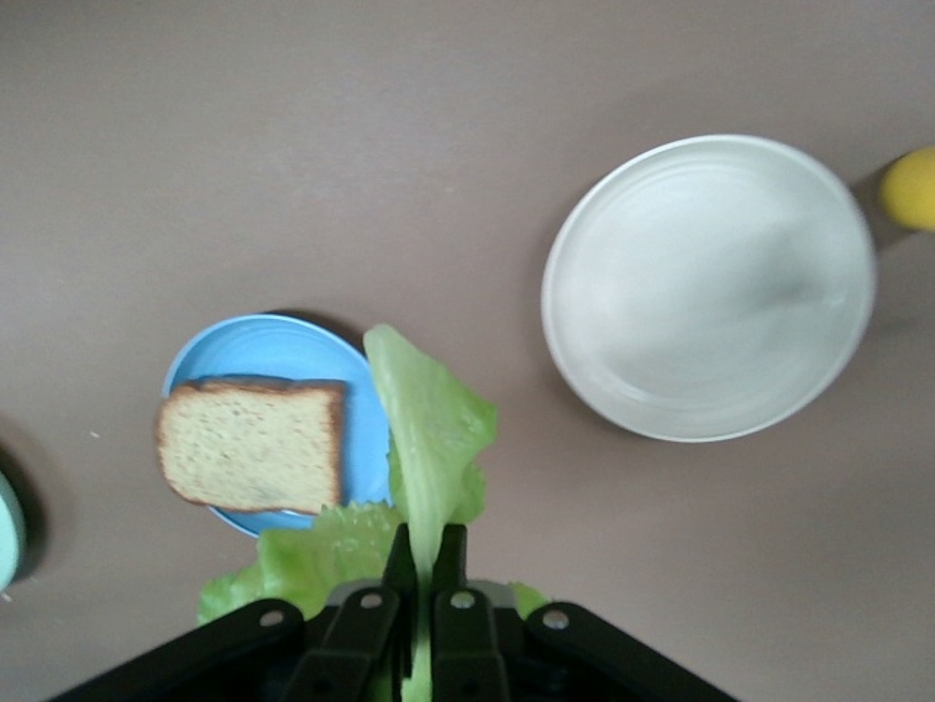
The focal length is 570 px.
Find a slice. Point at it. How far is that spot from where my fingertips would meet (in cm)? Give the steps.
Where the fingertips would meet: pixel (433, 559), depth ≈ 16.4 cm
Slice: pixel (244, 445), depth ≈ 42.8 cm
Ahead = object depth - fingertip depth = 42.8 - 16.4 = 26.4 cm
Right of the fingertips ≈ -16.1 cm
Down from the fingertips ≈ 1.0 cm
Straight-line distance = sqrt(ahead^2 + right^2 + down^2) = sqrt(26.4^2 + (-16.1)^2 + 1.0^2) = 30.9 cm
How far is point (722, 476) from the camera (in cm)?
42.1
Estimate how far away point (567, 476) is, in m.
0.440
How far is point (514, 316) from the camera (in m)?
0.406
